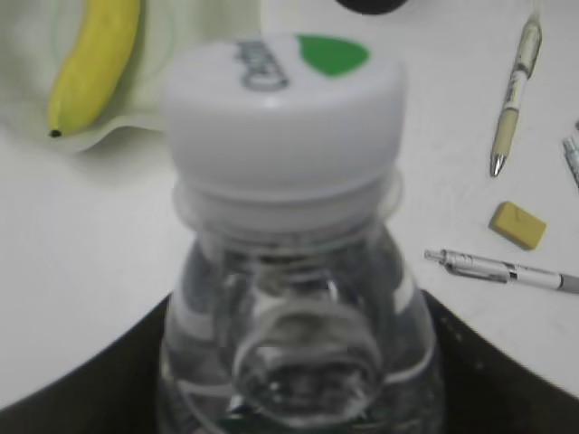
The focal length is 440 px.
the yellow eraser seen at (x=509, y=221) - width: 23mm
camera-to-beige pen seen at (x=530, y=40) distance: 353mm
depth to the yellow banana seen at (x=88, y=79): 281mm
